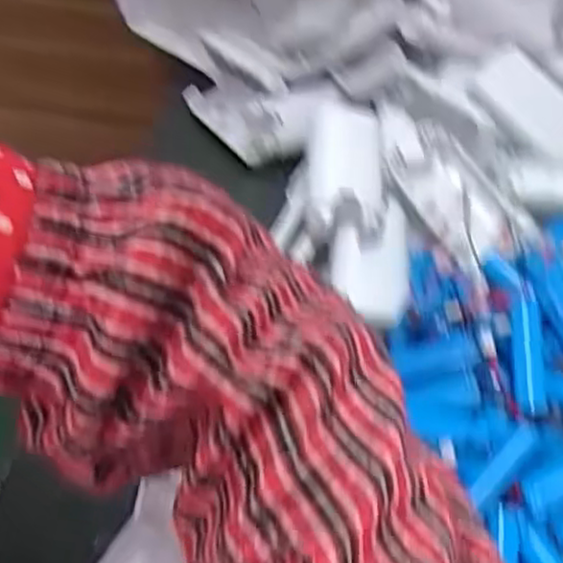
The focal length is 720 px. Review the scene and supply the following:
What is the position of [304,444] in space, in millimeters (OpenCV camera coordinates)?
(7, 48, 211)

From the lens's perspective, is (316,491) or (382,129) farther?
(382,129)

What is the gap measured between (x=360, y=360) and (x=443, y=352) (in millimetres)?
102

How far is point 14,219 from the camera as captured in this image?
0.20 metres

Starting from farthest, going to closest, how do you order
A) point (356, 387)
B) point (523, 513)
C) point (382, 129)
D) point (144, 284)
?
1. point (382, 129)
2. point (523, 513)
3. point (356, 387)
4. point (144, 284)

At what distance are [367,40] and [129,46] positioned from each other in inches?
10.89

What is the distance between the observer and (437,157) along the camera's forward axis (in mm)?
423

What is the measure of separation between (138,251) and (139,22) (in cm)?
44.2

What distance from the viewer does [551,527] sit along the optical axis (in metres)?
0.28

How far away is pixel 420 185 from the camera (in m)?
0.42

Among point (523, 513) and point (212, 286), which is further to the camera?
point (523, 513)

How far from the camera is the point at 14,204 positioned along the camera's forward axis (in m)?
0.20

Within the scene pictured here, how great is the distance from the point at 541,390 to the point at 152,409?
189 mm

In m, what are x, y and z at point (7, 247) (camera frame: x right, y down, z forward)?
(-0.073, -0.009, 0.201)

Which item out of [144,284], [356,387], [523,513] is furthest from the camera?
[523,513]

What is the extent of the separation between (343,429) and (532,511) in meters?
0.12

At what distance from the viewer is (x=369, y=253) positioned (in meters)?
0.40

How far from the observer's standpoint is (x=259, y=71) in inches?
20.73

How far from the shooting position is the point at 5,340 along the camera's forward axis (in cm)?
20.4

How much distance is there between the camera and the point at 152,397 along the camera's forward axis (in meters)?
0.21

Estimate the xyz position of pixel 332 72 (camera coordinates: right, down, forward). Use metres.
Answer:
(0.037, -0.147, 0.516)

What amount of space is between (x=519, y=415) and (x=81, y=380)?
18.9 centimetres

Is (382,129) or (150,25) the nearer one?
(382,129)
